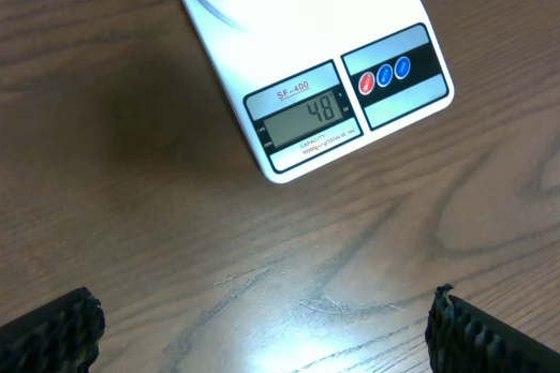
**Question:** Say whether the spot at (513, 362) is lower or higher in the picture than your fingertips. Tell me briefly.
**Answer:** In the picture, the spot at (513, 362) appears lower than the fingertips.

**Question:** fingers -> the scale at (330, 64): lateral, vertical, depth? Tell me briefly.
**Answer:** I'd say 4.2 cm right, 4.6 cm up and 17.5 cm forward.

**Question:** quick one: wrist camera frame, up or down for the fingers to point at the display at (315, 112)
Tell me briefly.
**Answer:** Up from the camera's view.

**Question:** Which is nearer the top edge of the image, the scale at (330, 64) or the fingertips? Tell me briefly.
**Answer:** The scale at (330, 64) is closer to the top edge than the fingertips.

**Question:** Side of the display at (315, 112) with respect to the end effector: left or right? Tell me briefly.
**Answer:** I'd say right.

